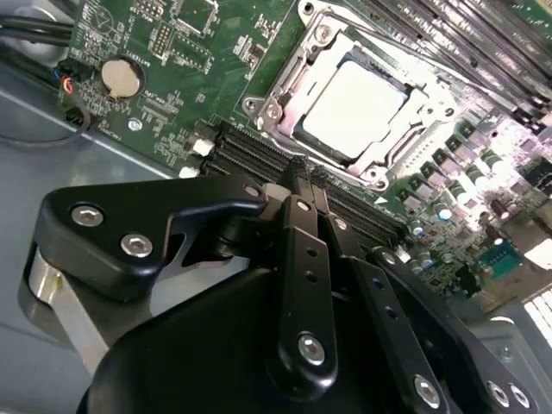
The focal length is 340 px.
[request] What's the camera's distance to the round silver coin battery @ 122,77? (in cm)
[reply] 17.9
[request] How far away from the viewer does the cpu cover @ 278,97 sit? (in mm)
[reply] 181
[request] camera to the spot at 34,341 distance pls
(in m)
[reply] 0.256
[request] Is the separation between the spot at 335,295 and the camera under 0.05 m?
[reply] no
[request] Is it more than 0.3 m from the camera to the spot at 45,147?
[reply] no
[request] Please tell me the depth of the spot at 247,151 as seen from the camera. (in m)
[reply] 0.204
